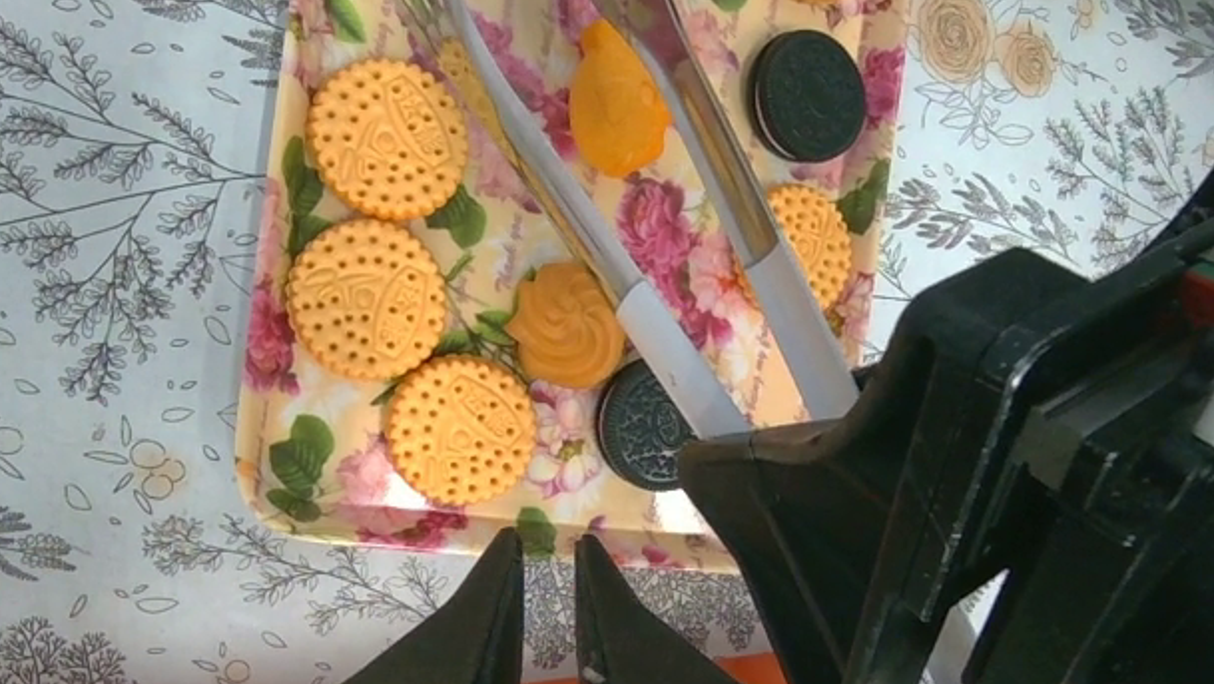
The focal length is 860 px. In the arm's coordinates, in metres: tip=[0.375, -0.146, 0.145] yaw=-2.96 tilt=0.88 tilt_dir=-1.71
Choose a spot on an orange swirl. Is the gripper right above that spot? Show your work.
Orange swirl: pixel (563, 326)
Spot straight below the gripper: (411, 481)
Gap right in the image: about 0.049 m
Gap up in the image: about 0.049 m
Image right, in the arm's axes = (cos(yaw), sin(yaw)) = (cos(-2.96), sin(-2.96)) = (-0.984, -0.181)
Image up, in the arm's axes = (-sin(yaw), cos(yaw)) = (0.181, -0.984)
Move = gap right * image right + gap up * image up = 0.049 * (-0.984, -0.181) + 0.049 * (0.181, -0.984) = (-0.039, -0.057) m
Target = tip + move = (0.375, -0.146) + (-0.039, -0.057) = (0.336, -0.203) m
Length of the move = sqrt((-0.039)^2 + (-0.057)^2) = 0.069 m
Lined up (within 0.02 m)? 0.069 >= 0.02, so no
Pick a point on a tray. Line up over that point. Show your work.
Tray: pixel (487, 236)
Spot straight below the gripper: (411, 481)
Gap right in the image: about 0.027 m
Gap up in the image: about 0.078 m
Image right, in the arm's axes = (cos(yaw), sin(yaw)) = (cos(-2.96), sin(-2.96)) = (-0.984, -0.181)
Image up, in the arm's axes = (-sin(yaw), cos(yaw)) = (0.181, -0.984)
Move = gap right * image right + gap up * image up = 0.027 * (-0.984, -0.181) + 0.078 * (0.181, -0.984) = (-0.012, -0.082) m
Target = tip + move = (0.375, -0.146) + (-0.012, -0.082) = (0.363, -0.228) m
Length of the move = sqrt((-0.012)^2 + (-0.082)^2) = 0.083 m
Already lined up (within 0.02 m)? 0.083 >= 0.02, so no
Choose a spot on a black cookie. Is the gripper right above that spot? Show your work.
Black cookie: pixel (804, 72)
Spot straight below the gripper: (411, 481)
Gap right in the image: about 0.139 m
Gap up in the image: about 0.141 m
Image right, in the arm's axes = (cos(yaw), sin(yaw)) = (cos(-2.96), sin(-2.96)) = (-0.984, -0.181)
Image up, in the arm's axes = (-sin(yaw), cos(yaw)) = (0.181, -0.984)
Move = gap right * image right + gap up * image up = 0.139 * (-0.984, -0.181) + 0.141 * (0.181, -0.984) = (-0.111, -0.164) m
Target = tip + move = (0.375, -0.146) + (-0.111, -0.164) = (0.264, -0.310) m
Length of the move = sqrt((-0.111)^2 + (-0.164)^2) = 0.198 m
Lined up (within 0.02 m)? 0.198 >= 0.02, so no
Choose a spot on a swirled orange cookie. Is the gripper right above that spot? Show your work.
Swirled orange cookie: pixel (387, 122)
Spot straight below the gripper: (411, 481)
Gap right in the image: about -0.007 m
Gap up in the image: about 0.108 m
Image right, in the arm's axes = (cos(yaw), sin(yaw)) = (cos(-2.96), sin(-2.96)) = (-0.984, -0.181)
Image up, in the arm's axes = (-sin(yaw), cos(yaw)) = (0.181, -0.984)
Move = gap right * image right + gap up * image up = -0.007 * (-0.984, -0.181) + 0.108 * (0.181, -0.984) = (0.026, -0.105) m
Target = tip + move = (0.375, -0.146) + (0.026, -0.105) = (0.401, -0.251) m
Length of the move = sqrt(0.026^2 + (-0.105)^2) = 0.108 m
Lined up (within 0.02 m)? 0.108 >= 0.02, so no
